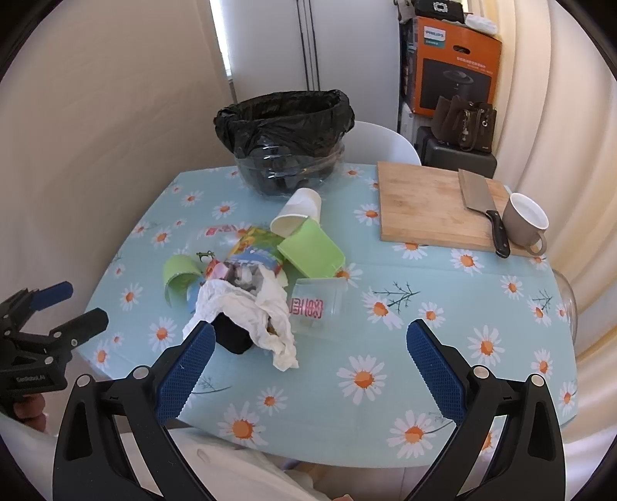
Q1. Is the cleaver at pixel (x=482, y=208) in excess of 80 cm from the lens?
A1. No.

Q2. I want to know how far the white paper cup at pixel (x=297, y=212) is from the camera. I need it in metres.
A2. I'd estimate 0.362 m.

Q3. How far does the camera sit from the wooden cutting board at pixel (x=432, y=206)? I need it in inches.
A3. 15.8 in from the camera.

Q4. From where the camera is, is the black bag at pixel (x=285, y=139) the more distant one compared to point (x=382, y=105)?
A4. No.

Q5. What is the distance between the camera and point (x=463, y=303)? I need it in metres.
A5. Approximately 0.291 m.

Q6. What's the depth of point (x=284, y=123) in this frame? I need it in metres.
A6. Estimated at 0.321 m.

